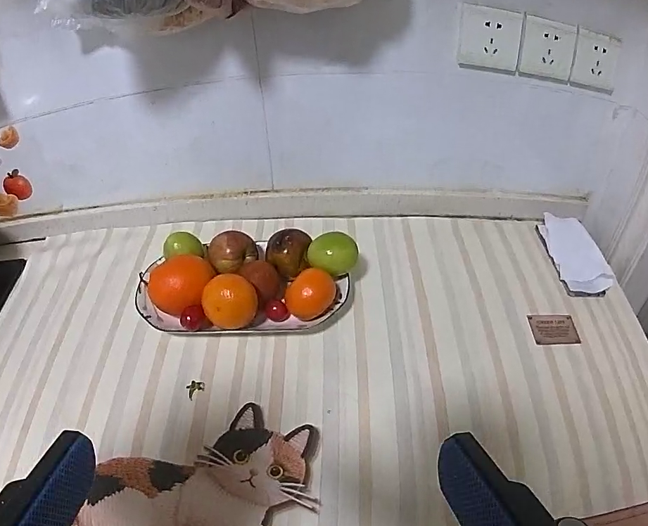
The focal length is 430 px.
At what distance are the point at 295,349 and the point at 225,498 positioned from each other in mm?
193

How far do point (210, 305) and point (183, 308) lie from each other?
41 millimetres

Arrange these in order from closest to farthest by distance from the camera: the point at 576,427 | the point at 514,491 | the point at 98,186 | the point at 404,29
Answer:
1. the point at 514,491
2. the point at 576,427
3. the point at 404,29
4. the point at 98,186

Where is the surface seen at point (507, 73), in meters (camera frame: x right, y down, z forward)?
(0.260, -0.267, 0.530)

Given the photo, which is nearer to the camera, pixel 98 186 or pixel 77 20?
pixel 77 20

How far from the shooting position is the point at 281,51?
513mm

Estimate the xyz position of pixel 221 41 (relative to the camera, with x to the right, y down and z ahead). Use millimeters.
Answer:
(-120, -288, 497)

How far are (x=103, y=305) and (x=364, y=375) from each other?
37.0 cm

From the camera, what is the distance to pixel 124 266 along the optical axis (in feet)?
2.008

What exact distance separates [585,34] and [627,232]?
32.3 centimetres

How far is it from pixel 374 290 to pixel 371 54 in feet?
1.020

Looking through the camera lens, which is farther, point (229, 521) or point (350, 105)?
point (350, 105)

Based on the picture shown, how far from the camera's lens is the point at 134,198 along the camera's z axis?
66.0 centimetres

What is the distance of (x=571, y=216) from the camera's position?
0.681 meters

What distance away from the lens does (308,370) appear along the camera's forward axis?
480 millimetres

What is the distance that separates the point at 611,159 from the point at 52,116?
2.922 ft

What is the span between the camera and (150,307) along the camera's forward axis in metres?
0.524

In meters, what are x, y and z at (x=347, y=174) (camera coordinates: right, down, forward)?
(0.037, -0.133, 0.651)

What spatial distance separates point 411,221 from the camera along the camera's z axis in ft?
2.228

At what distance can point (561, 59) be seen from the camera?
503 millimetres

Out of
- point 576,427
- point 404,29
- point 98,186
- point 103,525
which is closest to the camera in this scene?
point 103,525

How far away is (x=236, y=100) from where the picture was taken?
55.8 centimetres

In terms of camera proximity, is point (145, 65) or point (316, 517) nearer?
point (316, 517)
